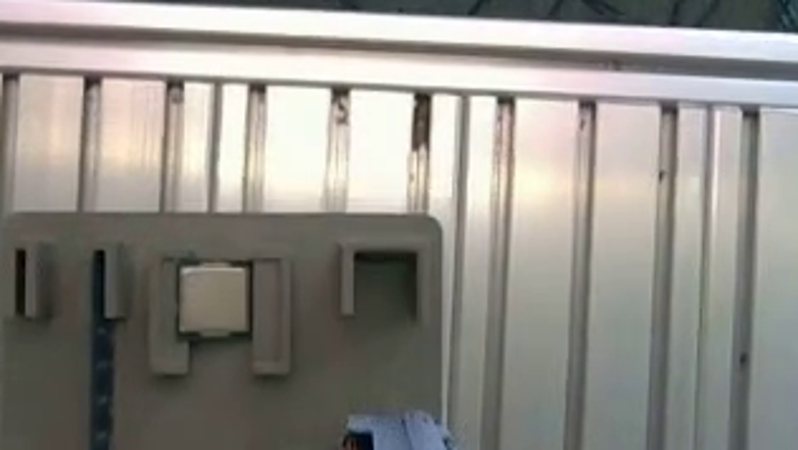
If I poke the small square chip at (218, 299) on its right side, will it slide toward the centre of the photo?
no
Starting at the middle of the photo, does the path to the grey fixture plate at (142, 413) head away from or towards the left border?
towards
